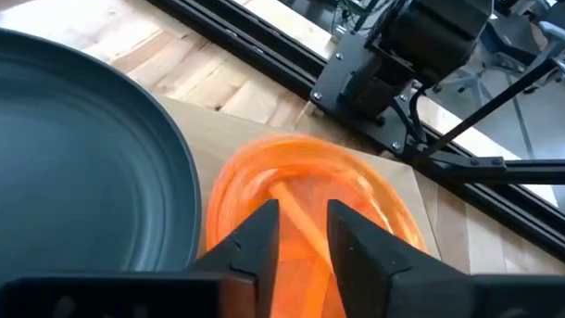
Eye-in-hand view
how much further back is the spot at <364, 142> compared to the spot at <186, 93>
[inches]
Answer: 1.9 inches
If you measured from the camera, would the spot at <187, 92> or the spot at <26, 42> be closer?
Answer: The spot at <26, 42>
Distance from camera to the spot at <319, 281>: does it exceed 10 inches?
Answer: No
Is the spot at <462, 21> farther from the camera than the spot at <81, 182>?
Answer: Yes
